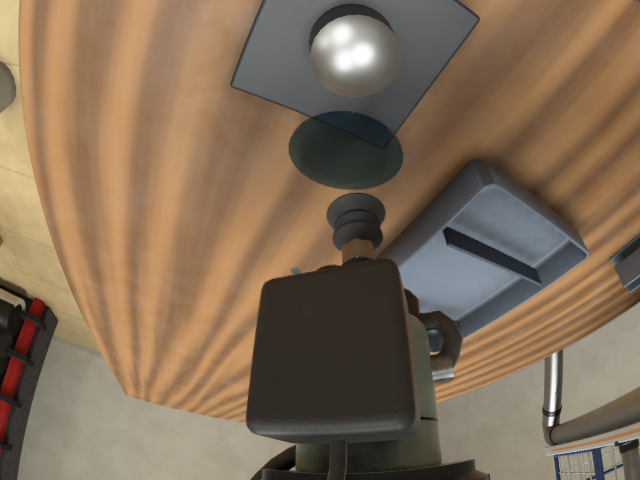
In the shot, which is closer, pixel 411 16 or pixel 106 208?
pixel 411 16

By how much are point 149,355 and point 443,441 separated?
4.907 metres

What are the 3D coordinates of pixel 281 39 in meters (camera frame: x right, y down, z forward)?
(-0.017, -0.090, 0.125)

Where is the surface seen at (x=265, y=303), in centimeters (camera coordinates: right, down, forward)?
(-1.2, 1.4, 6.8)

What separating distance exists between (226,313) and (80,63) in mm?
288

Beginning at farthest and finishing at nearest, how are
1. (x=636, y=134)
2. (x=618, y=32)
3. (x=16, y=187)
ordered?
(x=16, y=187) → (x=636, y=134) → (x=618, y=32)

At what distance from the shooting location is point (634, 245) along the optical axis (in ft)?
0.794

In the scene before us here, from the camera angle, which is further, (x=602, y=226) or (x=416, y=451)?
(x=602, y=226)

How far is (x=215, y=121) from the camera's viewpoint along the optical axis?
0.170 metres

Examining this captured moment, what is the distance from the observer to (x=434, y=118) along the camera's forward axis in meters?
0.166

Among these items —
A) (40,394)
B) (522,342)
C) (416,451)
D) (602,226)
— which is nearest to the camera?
(416,451)

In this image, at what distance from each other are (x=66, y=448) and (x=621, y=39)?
14.207 ft

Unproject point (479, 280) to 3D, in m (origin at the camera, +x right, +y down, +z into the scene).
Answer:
(0.156, 0.040, 0.286)

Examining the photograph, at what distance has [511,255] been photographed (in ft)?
0.839

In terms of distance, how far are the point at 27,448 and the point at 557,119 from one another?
14.614 feet

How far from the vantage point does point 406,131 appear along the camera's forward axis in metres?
0.174

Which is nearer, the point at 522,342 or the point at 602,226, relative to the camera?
the point at 602,226

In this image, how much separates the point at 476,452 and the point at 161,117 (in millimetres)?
4829

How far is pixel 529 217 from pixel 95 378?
13.631 feet

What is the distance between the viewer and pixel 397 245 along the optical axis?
233 millimetres

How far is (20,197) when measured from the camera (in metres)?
1.176

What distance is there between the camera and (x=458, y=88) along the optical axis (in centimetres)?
15.0

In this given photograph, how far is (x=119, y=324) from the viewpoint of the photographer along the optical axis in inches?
15.82
